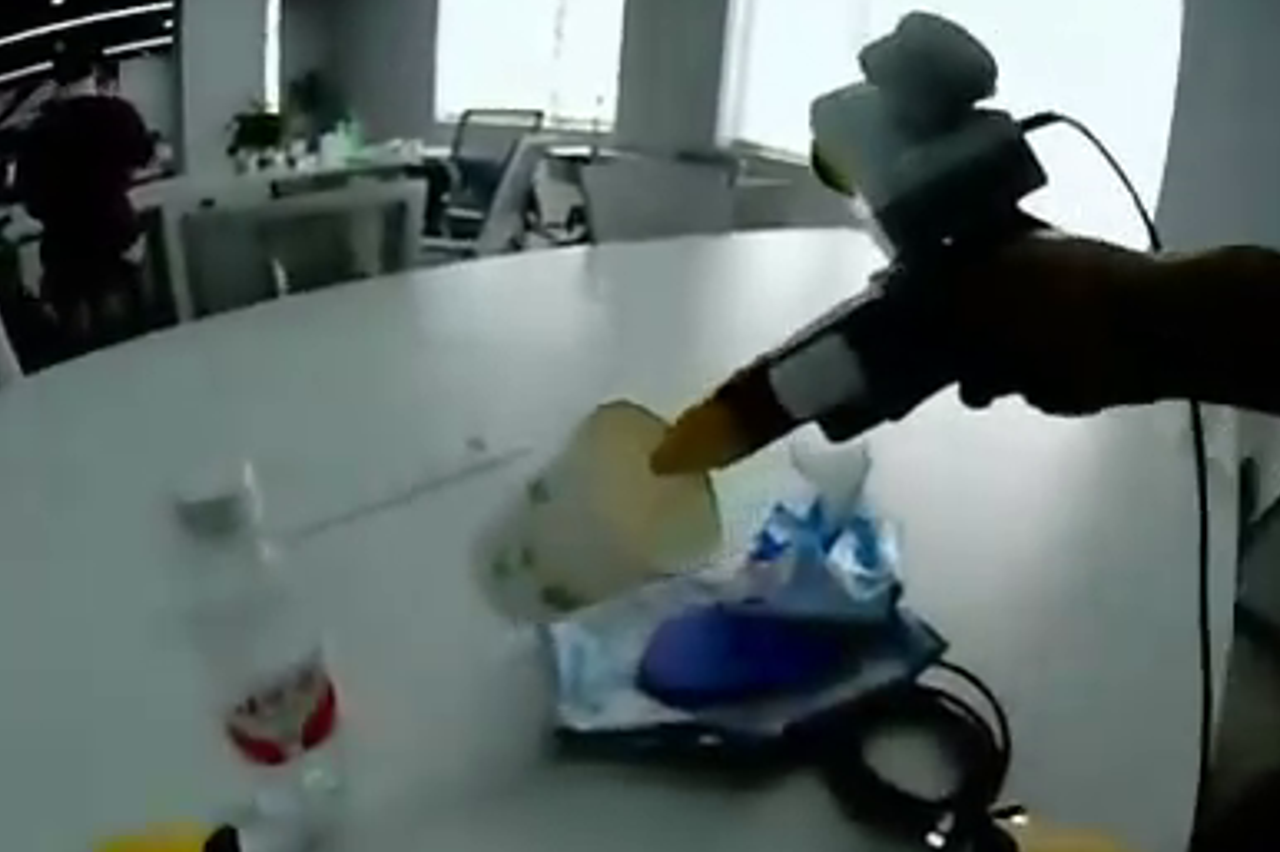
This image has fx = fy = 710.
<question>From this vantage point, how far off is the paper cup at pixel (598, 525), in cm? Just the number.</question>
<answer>22.3</answer>
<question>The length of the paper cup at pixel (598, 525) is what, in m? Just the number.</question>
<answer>0.075</answer>
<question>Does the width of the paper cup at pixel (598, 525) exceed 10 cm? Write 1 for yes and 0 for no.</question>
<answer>0</answer>
